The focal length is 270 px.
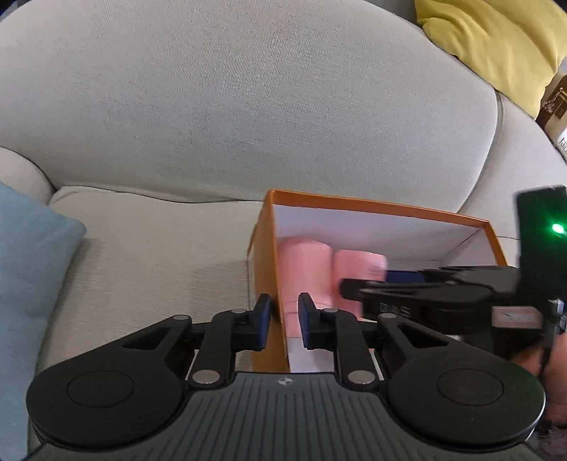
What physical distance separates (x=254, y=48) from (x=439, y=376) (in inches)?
12.28

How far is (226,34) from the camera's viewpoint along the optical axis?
0.220m

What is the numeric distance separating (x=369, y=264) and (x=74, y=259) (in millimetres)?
317

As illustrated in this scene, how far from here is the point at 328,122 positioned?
0.296m

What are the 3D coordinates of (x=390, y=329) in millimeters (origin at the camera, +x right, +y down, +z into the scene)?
(36, 33, 83)

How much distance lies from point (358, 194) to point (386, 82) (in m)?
0.164

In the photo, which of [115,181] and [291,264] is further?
[115,181]

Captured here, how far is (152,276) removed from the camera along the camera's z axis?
0.813 ft

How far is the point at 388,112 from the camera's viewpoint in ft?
0.969

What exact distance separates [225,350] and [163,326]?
0.028 metres

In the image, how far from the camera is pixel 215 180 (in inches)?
12.64

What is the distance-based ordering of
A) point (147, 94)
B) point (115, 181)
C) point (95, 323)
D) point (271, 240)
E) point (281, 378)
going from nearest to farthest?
point (281, 378) → point (271, 240) → point (95, 323) → point (147, 94) → point (115, 181)

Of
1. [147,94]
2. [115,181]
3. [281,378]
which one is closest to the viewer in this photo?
[281,378]

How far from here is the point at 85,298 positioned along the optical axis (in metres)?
0.211

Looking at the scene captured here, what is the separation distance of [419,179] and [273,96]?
0.822 feet

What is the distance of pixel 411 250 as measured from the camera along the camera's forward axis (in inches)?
11.79

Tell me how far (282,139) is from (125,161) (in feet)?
0.678

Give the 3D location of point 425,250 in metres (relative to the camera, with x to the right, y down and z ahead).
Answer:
(0.178, 0.017, 0.305)

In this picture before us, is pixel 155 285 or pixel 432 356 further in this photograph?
pixel 155 285

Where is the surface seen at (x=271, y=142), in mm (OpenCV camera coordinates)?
(-18, -114, 302)

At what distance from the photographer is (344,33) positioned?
0.235m

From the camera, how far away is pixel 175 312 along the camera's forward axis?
0.236 m

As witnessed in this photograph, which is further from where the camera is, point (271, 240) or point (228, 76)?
point (228, 76)
